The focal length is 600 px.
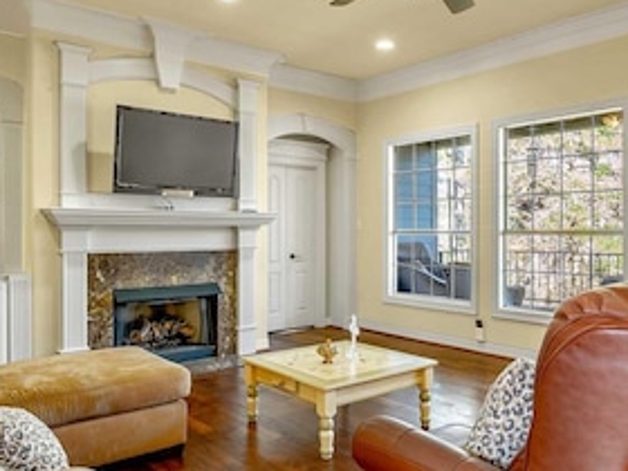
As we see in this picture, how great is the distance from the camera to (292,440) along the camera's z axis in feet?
11.0

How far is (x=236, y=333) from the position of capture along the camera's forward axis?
5.55m

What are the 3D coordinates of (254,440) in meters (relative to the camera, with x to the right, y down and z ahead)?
(-0.32, 1.15, 3.37)

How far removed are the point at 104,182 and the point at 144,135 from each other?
0.50 metres

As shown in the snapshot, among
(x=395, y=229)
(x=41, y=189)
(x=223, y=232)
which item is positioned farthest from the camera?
(x=395, y=229)

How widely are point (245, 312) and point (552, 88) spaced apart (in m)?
3.36

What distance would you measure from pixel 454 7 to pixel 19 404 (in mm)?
2887

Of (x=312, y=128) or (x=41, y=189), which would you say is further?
(x=312, y=128)

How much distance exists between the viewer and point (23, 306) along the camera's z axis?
4573mm

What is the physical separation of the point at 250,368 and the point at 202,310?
2.05 m

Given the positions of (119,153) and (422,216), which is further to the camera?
(422,216)

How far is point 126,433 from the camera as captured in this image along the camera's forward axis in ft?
9.78

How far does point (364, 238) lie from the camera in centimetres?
684

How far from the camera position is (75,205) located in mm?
4743

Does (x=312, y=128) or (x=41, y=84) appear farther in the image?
(x=312, y=128)

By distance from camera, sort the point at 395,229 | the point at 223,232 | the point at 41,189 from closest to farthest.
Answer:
the point at 41,189, the point at 223,232, the point at 395,229

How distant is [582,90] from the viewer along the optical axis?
4782 mm

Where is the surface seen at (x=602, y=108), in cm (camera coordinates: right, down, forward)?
(231, -101, 464)

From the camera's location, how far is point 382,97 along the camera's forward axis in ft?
21.6

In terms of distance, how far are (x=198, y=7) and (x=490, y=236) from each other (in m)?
3.21

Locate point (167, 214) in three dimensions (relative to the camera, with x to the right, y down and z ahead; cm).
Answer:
(-119, -17, 502)

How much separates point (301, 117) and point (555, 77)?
2.62 metres

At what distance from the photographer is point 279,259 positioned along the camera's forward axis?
691cm
